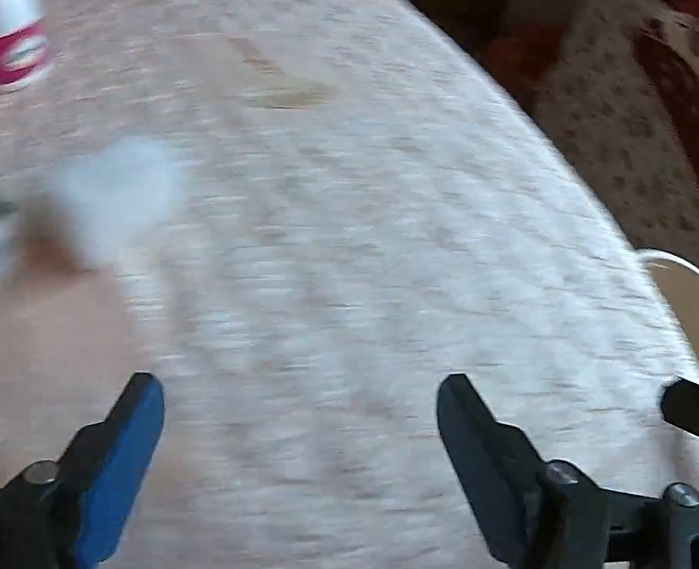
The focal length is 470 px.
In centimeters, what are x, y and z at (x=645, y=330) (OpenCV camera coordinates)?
(17.3, 2.9, 23.0)

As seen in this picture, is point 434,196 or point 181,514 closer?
point 181,514

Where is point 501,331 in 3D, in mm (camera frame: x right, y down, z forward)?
(72, 22, 210)

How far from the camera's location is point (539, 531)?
0.07 meters

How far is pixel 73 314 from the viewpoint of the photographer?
170 millimetres

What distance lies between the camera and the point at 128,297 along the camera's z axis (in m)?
0.18

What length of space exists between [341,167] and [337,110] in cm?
5.5

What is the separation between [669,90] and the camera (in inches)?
22.68

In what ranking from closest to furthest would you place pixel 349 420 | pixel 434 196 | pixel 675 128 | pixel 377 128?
pixel 349 420
pixel 434 196
pixel 377 128
pixel 675 128

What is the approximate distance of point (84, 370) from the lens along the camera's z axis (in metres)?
0.16

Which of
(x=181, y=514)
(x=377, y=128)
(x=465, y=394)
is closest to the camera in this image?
(x=465, y=394)

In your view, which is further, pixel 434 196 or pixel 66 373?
pixel 434 196

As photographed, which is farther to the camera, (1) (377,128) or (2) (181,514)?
(1) (377,128)

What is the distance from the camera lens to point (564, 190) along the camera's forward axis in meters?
0.28

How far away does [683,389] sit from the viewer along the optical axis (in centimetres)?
15.3

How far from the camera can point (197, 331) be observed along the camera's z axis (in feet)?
0.59

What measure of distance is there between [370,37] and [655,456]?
1.198 ft

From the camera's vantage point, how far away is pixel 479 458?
8.7 centimetres

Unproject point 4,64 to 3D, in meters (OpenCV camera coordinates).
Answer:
(-0.228, -0.147, 0.222)

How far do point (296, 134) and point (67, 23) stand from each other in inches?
10.17

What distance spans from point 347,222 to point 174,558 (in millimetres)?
168

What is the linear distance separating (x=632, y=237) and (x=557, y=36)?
697 mm

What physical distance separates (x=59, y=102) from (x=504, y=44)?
123.9cm
